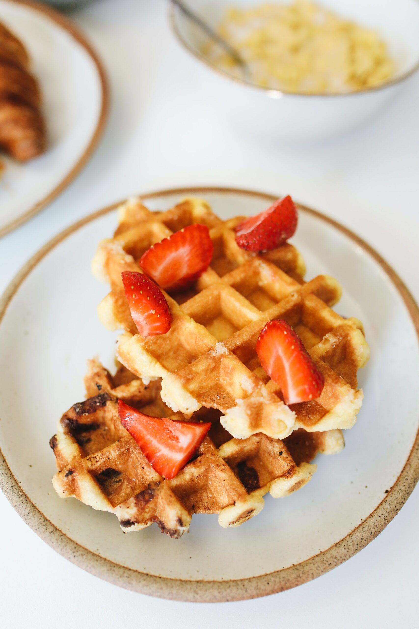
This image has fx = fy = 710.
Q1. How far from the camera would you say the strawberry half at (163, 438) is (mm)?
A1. 315

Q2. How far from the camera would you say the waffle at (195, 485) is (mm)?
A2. 320

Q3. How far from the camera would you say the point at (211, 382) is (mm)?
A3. 321

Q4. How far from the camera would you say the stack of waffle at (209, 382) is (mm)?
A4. 320

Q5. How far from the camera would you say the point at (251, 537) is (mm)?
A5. 323

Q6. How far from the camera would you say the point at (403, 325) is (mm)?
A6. 378

